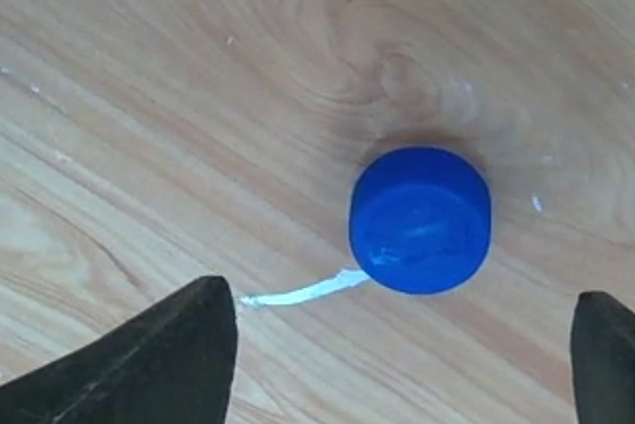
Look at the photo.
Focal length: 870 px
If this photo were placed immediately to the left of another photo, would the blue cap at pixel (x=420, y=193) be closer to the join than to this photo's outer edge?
Yes
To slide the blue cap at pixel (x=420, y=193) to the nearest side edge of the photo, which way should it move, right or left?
Right
